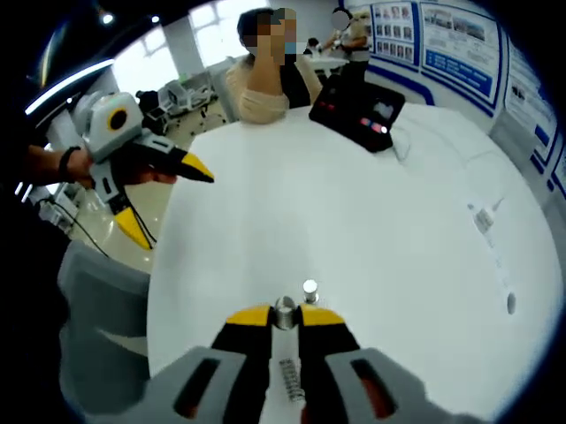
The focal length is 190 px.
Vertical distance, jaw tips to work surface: 79 mm
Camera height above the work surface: 216 mm
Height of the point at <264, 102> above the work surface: 59 mm
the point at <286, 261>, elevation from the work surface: 0 mm
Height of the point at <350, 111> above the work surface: 50 mm
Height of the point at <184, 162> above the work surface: 122 mm
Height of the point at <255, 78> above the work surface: 130 mm
